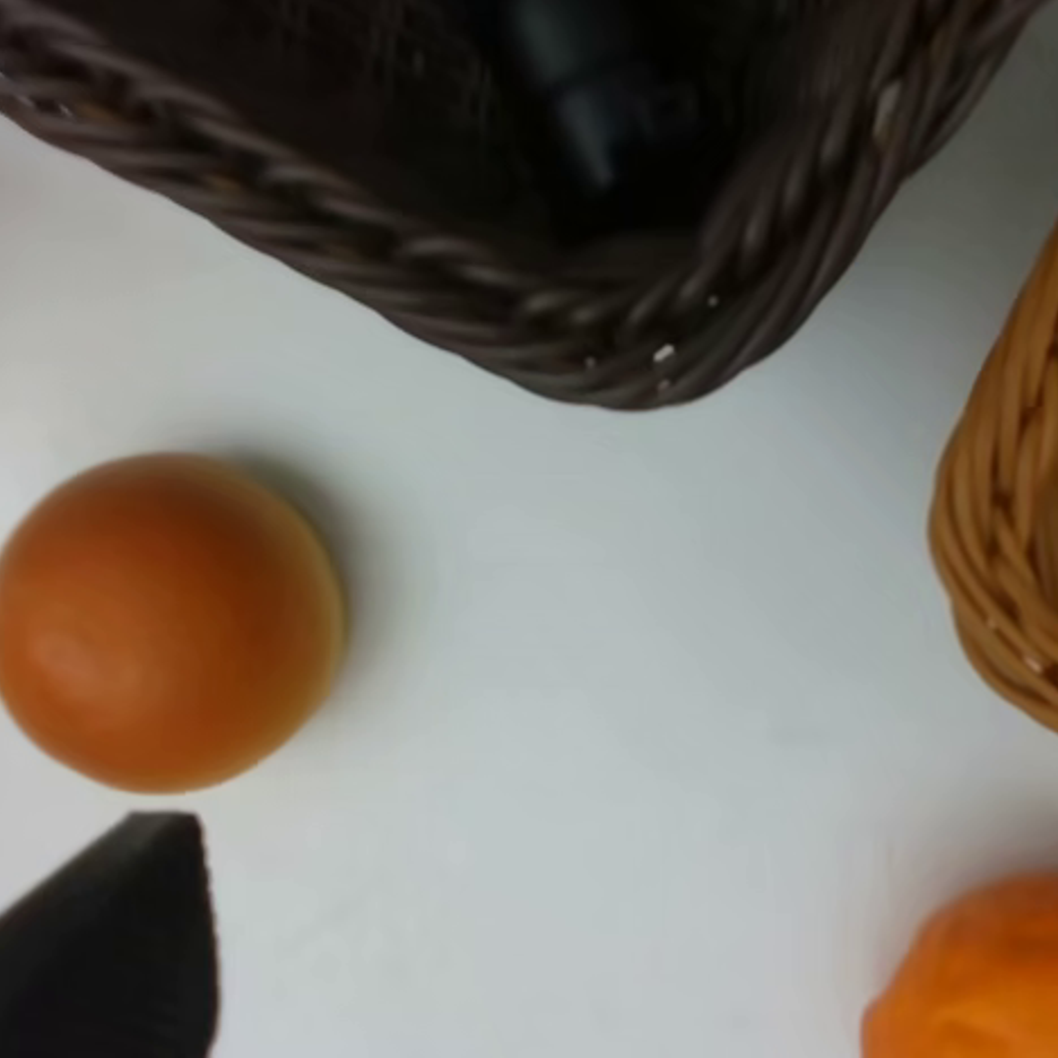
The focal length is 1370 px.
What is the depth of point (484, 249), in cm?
18.4
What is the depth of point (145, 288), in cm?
29.0
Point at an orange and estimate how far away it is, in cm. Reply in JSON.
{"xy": [1002, 966], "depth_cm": 23.2}
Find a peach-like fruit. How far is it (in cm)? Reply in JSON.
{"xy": [161, 616], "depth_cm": 25.0}
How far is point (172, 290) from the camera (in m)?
0.289
